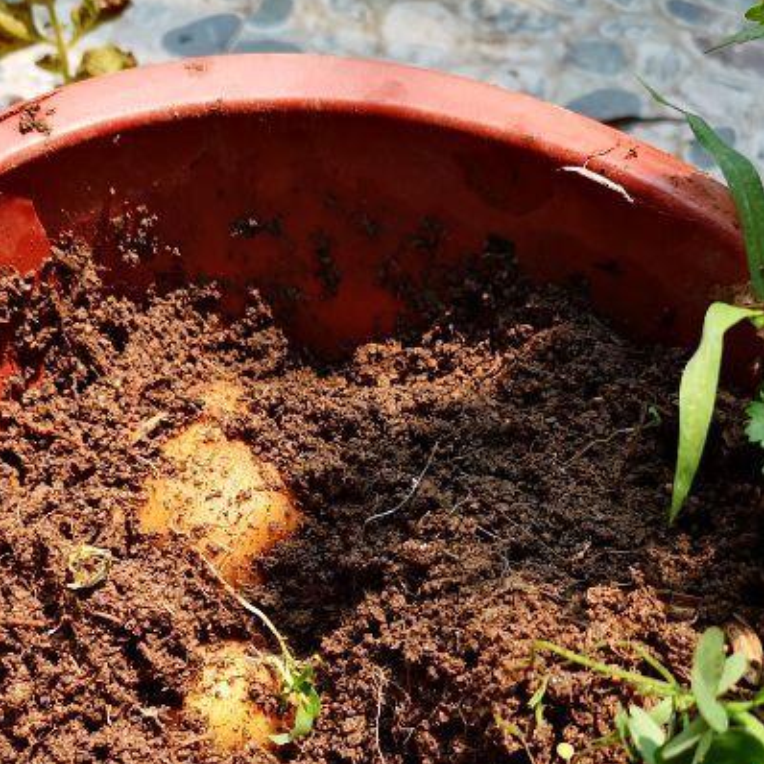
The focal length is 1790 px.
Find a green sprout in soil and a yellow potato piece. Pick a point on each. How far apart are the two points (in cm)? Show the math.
Green sprout in soil: pixel (716, 759), depth ≈ 30.7 cm
Yellow potato piece: pixel (217, 500), depth ≈ 39.6 cm
Gap across the image ≈ 10.0 cm
Depth gap = 39.6 - 30.7 = 8.9 cm
Total distance = sqrt(gap across the image^2 + depth gap^2) = sqrt(10.0^2 + 8.9^2) = 13.4 cm
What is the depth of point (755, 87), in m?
0.596
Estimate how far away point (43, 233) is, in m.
0.389
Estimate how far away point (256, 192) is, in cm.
39.7
